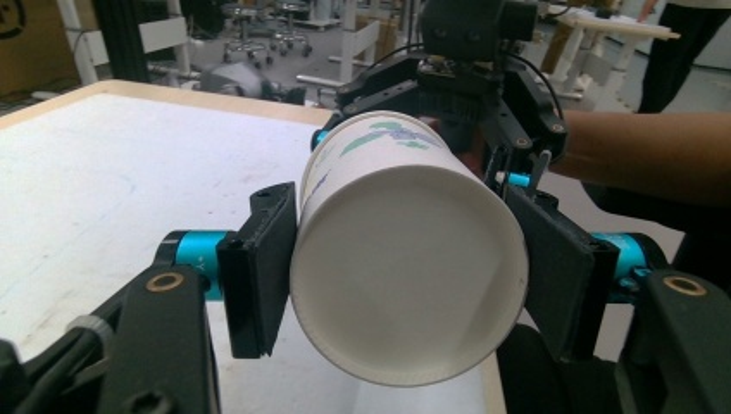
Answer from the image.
camera range to the cup near column 406, row 259 - 0.09 m
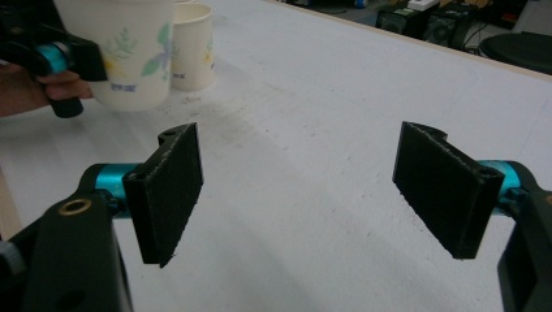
camera range to the held cup near column 124, row 52 - 0.16 m
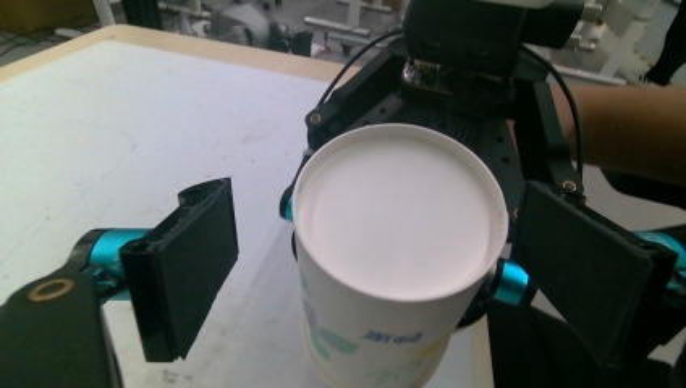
camera range to the cup near column 397, row 243 - 0.09 m
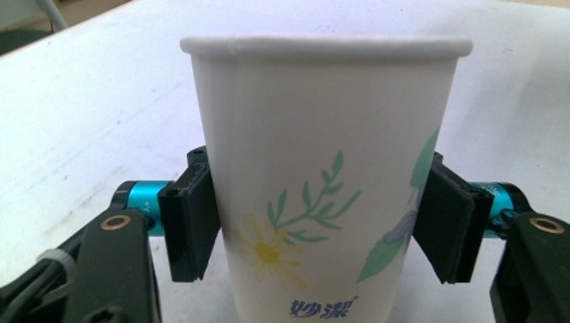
camera range to the point at column 106, row 162 - 0.17 m
